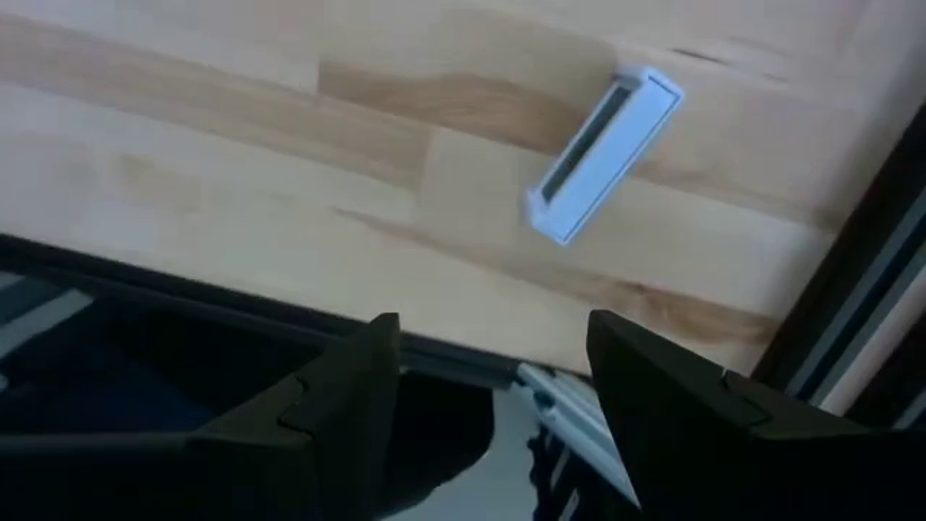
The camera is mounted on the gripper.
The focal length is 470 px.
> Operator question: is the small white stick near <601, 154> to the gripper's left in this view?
no
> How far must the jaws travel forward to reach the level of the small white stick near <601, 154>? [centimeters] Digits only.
6.3
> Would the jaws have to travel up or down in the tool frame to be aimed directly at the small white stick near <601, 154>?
up
